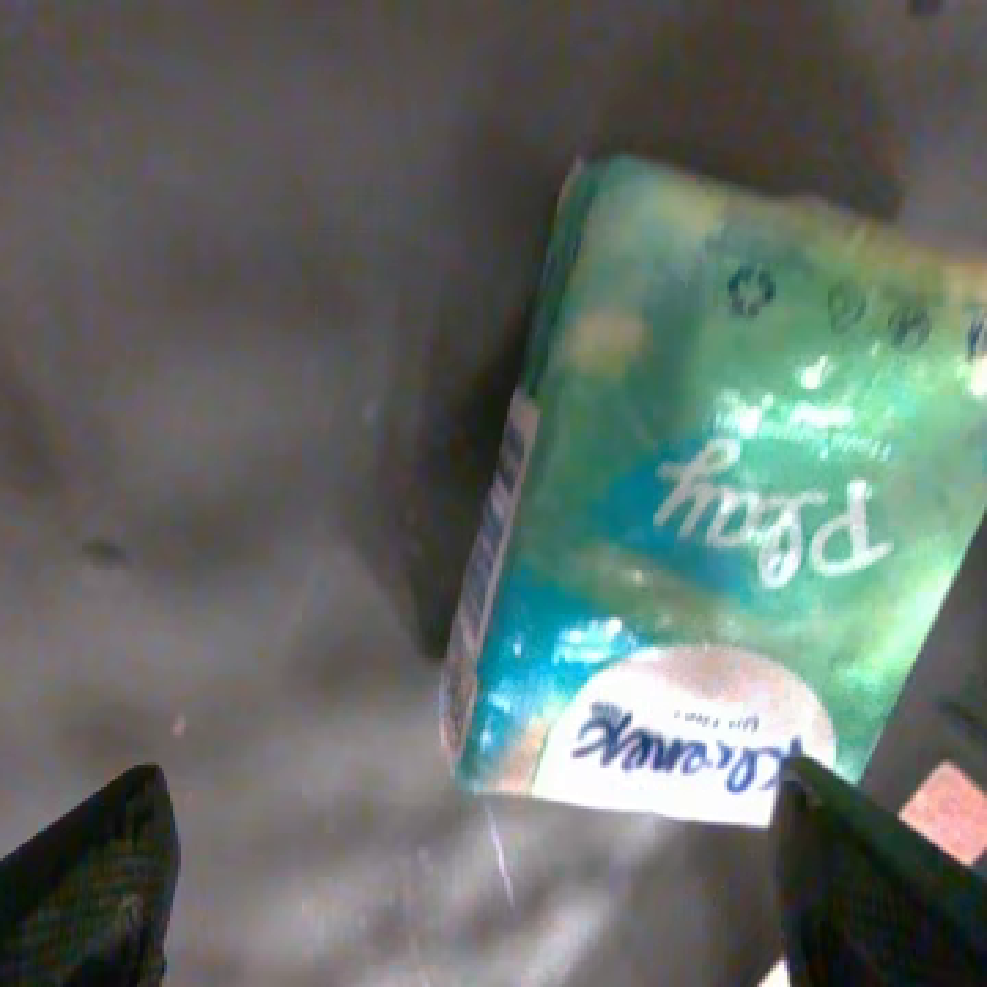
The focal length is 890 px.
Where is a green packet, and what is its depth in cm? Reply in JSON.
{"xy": [785, 360], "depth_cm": 8.6}
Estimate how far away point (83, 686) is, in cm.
12.0
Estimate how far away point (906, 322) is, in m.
0.086
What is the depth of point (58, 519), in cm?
11.1
